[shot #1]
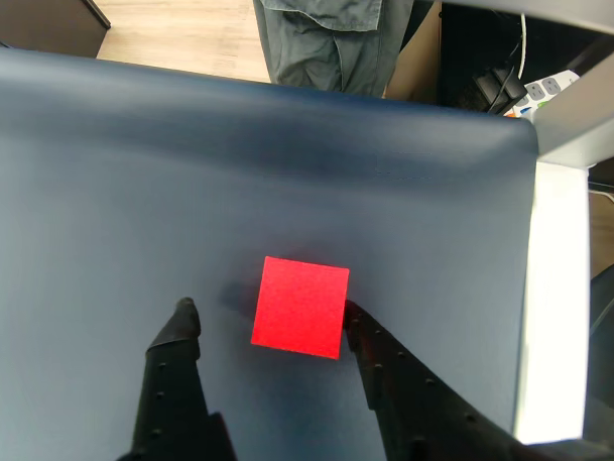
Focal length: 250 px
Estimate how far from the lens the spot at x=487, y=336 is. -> Depth: 13.8 centimetres.
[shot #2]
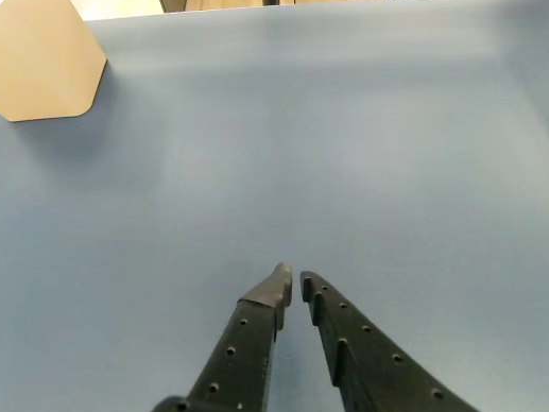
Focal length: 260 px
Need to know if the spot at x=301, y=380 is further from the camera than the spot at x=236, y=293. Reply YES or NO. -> NO
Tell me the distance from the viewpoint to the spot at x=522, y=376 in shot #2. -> The camera is 14.7 centimetres from the spot at x=522, y=376 in shot #2.
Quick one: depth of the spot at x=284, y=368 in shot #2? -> The camera is 14.1 centimetres from the spot at x=284, y=368 in shot #2.
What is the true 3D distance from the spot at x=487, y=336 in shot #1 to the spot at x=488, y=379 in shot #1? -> roughly 2.2 centimetres
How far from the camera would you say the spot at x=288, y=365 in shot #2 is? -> Approximately 14.1 centimetres.
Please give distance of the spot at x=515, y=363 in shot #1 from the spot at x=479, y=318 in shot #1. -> Straight line: 3.0 centimetres.
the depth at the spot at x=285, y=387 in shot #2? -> Somewhere near 13.7 centimetres.
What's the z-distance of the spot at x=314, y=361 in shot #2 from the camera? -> The camera is 14.2 centimetres from the spot at x=314, y=361 in shot #2.
